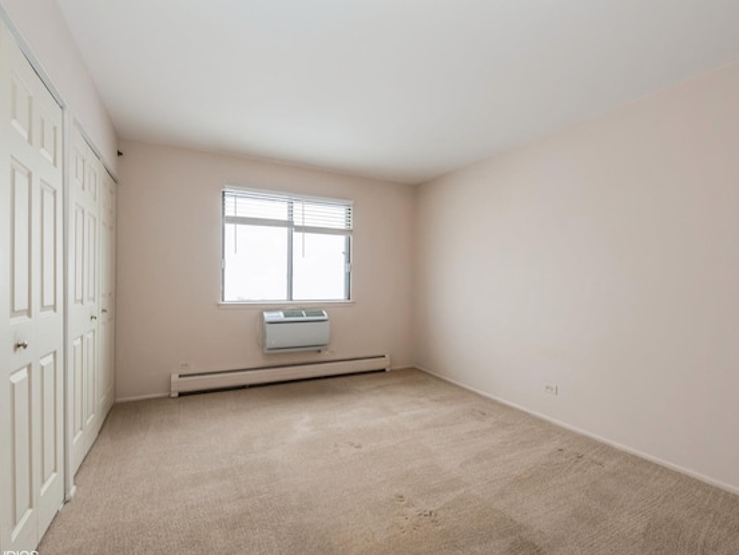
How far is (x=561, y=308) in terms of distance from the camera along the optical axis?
10.6 ft

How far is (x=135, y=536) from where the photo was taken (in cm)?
168

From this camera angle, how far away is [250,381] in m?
3.99

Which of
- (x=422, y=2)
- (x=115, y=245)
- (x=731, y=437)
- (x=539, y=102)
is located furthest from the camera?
(x=115, y=245)

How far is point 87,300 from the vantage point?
241 centimetres

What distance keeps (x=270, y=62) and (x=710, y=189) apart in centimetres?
297

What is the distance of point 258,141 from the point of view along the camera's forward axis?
3.56 m

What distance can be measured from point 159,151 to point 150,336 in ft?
6.34

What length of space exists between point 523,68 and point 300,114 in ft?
5.63

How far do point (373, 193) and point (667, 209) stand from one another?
10.4ft

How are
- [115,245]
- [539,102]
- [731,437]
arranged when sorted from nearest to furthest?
[731,437] → [539,102] → [115,245]

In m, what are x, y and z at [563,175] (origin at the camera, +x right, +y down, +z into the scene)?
(1.74, -0.91, 3.24)

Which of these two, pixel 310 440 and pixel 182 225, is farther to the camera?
pixel 182 225

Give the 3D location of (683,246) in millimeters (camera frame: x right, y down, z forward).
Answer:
(2139, -211, 2481)

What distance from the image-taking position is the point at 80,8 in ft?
6.00

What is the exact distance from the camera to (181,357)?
375 cm

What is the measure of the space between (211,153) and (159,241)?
3.69 feet

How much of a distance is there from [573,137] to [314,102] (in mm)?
2254

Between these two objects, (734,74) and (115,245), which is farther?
(115,245)

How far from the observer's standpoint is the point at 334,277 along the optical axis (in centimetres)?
470

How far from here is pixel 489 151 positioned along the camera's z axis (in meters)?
3.84

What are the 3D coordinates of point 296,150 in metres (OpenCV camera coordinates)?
(-0.80, -1.38, 3.82)
